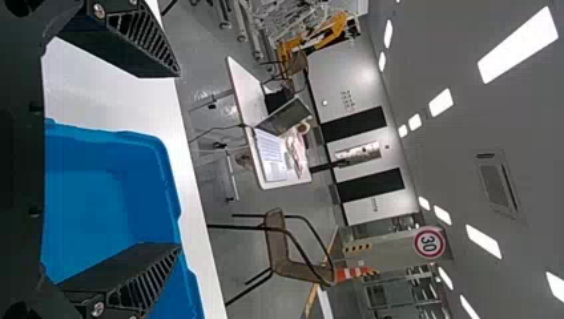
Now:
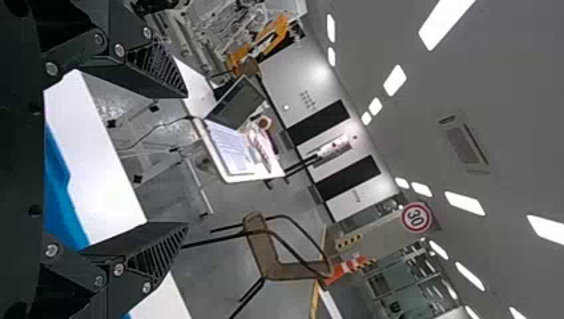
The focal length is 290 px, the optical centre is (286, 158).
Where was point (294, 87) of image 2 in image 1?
[337, 84]
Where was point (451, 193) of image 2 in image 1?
[472, 227]
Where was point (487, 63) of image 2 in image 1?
[542, 111]
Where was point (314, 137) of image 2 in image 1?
[346, 138]
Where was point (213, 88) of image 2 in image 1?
[265, 92]
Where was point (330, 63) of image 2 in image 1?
[379, 67]
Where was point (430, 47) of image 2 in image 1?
[486, 80]
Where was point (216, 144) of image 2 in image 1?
[259, 151]
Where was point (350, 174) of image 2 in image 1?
[373, 183]
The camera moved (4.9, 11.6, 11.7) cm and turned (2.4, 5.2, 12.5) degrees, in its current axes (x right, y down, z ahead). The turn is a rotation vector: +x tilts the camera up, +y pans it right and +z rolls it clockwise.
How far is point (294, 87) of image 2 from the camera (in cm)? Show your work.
Match in image 1: (337, 84)
Lens distortion: small
Corrected for the turn = (337, 84) rotated by (-2.4, -5.2, -12.5) degrees = (295, 91)
Shift in y = 91 - 87 = 4 px, too small to triangulate
Estimated depth ≈ 905.3 cm
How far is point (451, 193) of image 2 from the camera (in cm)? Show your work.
Match in image 1: (472, 227)
Lens distortion: small
Corrected for the turn = (472, 227) rotated by (-2.4, -5.2, -12.5) degrees = (449, 198)
Shift in y = 198 - 193 = 5 px, too small to triangulate
Estimated depth ≈ 528.3 cm
